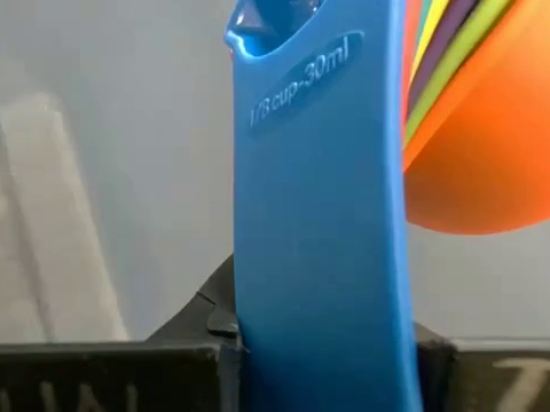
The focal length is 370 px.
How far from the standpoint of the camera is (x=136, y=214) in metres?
0.241

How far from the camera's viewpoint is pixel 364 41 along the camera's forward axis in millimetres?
57

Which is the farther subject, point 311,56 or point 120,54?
point 120,54

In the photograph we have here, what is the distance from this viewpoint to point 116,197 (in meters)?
0.242

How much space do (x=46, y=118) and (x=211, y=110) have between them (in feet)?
0.392

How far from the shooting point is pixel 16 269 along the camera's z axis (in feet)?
0.774

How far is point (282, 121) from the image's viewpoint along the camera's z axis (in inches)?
2.62

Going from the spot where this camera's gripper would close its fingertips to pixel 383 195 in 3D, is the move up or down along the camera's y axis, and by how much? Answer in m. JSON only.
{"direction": "up", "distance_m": 0.020}

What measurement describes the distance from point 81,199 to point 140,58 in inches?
4.21

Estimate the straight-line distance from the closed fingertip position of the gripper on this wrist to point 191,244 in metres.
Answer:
0.140

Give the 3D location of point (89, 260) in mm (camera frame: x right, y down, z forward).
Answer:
(-123, 36, 237)

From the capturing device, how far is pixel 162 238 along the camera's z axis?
0.239 m

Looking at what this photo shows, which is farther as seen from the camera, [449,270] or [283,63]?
[449,270]

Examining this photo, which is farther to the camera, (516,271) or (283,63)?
(516,271)

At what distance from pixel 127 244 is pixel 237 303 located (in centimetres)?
19.1

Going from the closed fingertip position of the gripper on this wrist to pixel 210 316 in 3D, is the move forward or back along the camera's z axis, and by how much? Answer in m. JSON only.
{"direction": "back", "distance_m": 0.044}

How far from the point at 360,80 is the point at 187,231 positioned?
0.198 m

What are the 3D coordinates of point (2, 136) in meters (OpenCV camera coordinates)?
(-0.195, -0.050, 0.248)

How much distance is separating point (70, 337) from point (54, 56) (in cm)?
19.9

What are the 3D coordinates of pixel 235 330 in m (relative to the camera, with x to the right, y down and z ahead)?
(-0.007, 0.021, 0.062)

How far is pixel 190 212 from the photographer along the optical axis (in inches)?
9.47

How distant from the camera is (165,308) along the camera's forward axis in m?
0.233

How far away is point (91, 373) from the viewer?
3.4 cm

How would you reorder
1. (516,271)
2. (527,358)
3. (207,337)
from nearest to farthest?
(527,358), (207,337), (516,271)

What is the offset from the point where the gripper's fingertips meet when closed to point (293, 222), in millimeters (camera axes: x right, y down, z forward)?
(2, -16, -46)

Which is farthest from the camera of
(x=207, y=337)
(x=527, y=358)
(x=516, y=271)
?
(x=516, y=271)
